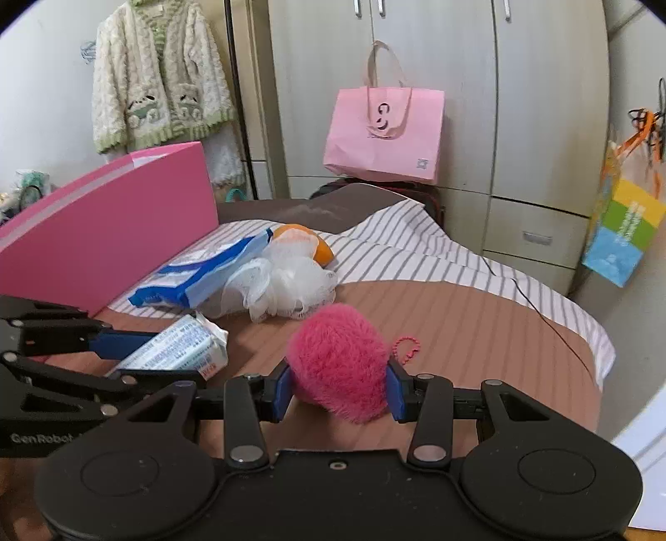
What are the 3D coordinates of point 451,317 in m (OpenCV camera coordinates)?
(0.074, 0.017, 0.192)

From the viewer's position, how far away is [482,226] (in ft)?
2.693

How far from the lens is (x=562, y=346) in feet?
0.541

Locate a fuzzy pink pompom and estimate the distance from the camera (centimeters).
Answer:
[339, 360], 10.9 centimeters

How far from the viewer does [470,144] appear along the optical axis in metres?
0.692

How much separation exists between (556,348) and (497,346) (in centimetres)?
4.7

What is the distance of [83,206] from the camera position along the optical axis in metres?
0.186

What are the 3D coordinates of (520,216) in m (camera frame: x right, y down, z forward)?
(0.513, -0.212, 0.748)

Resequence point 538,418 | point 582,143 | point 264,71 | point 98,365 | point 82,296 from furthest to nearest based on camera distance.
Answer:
point 264,71 > point 582,143 > point 82,296 > point 98,365 > point 538,418

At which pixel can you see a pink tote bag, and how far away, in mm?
[385, 133], 677 mm

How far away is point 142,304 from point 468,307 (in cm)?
24.7

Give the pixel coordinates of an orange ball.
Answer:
[324,254]

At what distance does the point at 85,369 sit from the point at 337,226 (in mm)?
311

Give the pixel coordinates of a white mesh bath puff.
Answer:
[287,283]

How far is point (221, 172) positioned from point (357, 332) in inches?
46.01

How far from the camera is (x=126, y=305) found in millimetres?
223

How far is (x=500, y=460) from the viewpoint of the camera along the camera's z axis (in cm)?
5.0

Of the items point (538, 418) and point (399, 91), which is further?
point (399, 91)

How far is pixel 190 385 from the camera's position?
83 millimetres

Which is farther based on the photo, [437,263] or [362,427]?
[437,263]

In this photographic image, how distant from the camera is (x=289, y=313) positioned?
0.193 metres
